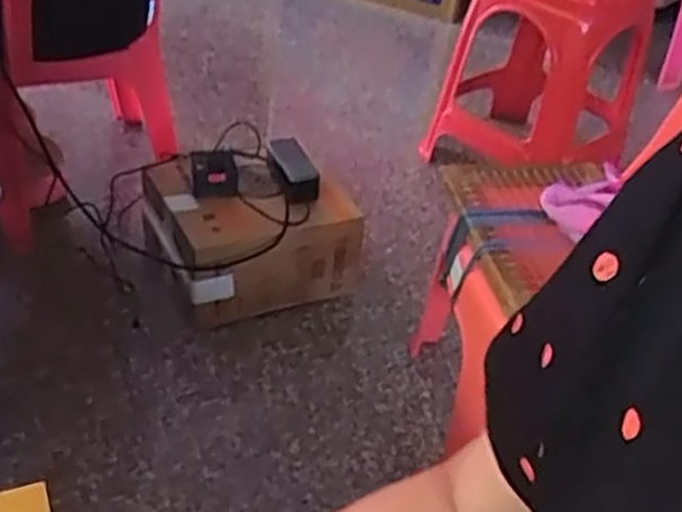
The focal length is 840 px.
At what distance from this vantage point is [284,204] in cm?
138.7

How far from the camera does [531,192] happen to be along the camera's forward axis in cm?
115.8

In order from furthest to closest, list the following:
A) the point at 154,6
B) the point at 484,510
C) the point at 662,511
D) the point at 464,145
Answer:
the point at 464,145 > the point at 154,6 > the point at 484,510 > the point at 662,511

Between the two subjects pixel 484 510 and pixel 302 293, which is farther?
pixel 302 293

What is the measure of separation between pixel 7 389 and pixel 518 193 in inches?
30.36

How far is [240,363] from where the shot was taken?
1308mm

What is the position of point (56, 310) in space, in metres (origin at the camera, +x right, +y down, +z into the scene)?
(-0.440, 0.084, 1.287)

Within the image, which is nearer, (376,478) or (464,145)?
(376,478)

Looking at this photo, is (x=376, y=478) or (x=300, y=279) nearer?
(x=376, y=478)

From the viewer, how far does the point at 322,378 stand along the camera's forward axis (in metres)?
1.30

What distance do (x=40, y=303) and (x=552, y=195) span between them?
2.537 feet

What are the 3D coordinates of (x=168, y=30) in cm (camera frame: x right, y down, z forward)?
(-46.7, -61.0, 226.9)

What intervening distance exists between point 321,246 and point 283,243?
3.00 inches

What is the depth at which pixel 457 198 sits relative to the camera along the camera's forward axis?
3.670 feet

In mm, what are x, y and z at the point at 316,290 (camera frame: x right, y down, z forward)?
(-41, 57, 1415)

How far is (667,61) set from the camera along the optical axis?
2351 mm

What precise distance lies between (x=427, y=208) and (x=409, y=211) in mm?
45

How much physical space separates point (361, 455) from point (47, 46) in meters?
0.89

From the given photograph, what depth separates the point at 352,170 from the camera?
6.006 feet

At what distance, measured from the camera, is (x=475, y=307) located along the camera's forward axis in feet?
3.33

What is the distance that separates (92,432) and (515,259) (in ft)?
2.05

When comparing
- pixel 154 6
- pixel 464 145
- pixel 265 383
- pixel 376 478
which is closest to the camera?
pixel 376 478

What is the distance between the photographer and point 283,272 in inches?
53.24
